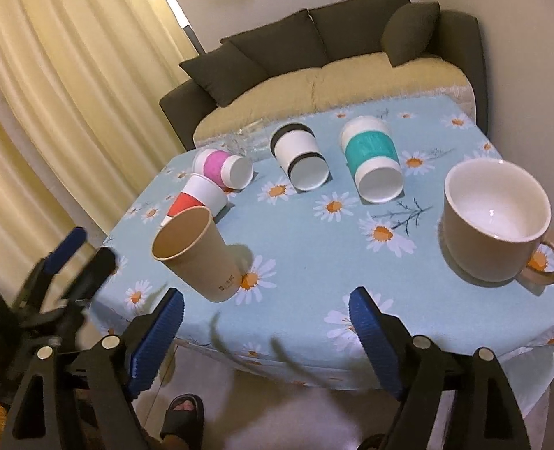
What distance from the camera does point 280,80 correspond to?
3.455 feet

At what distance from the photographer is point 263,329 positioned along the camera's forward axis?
0.22 meters

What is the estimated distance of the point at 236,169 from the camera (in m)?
0.39

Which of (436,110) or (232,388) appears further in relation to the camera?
(232,388)

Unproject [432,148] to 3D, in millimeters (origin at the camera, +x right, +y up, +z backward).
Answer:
(226, 110, -305)

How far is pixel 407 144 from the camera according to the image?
1.093 feet

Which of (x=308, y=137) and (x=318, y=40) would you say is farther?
(x=318, y=40)

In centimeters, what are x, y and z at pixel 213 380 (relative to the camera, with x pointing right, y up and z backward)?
(-17.3, -43.7, -59.6)

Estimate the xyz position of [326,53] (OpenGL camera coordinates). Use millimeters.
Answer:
(269, 889, -1072)

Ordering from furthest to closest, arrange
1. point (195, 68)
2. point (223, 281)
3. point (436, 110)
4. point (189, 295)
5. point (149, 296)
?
point (195, 68) > point (436, 110) > point (149, 296) > point (189, 295) > point (223, 281)

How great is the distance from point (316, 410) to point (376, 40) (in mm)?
1429

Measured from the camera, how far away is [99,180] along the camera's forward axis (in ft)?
2.91

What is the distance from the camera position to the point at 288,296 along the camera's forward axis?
0.767ft

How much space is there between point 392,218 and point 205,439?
676 mm

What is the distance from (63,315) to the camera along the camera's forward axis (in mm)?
96

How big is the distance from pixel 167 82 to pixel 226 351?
1.47 meters

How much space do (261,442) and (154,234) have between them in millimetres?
535

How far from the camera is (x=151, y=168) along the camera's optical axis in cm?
113.1

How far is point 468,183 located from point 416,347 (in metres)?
0.17

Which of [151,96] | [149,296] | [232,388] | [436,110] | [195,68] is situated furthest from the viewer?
[151,96]

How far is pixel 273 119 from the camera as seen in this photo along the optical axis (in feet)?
2.91

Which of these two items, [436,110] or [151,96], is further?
[151,96]

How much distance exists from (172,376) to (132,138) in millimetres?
1045
